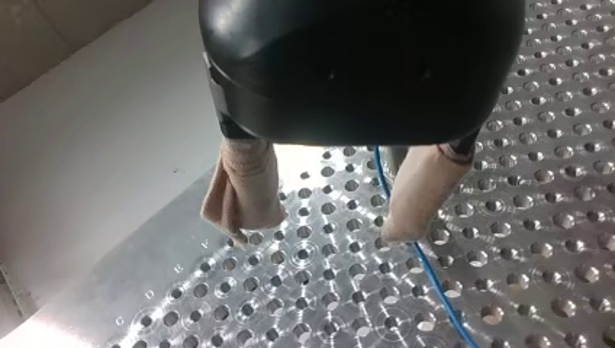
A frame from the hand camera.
Depth order question: does the table at (544, 180) come after the spot at pixel (578, 267) going away from the camera? Return a boolean. true
How far away does the spot at pixel (35, 32) sit from the point where this was shot? 76.3 in
Is the spot at pixel (280, 147) farther from the camera than the spot at pixel (347, 295), or is it the other way around? the spot at pixel (280, 147)
Is the spot at pixel (95, 50) less than 50 in away from where the picture was taken? Return a boolean. false
How much distance separates the camera from the spot at pixel (557, 255)? 7.8 in
What is the direct line distance between the table at (544, 180) and the spot at pixel (578, 267)? 2.0 in
Work out how far the spot at pixel (202, 144) is from the camera's viewpoint. 55.8 in
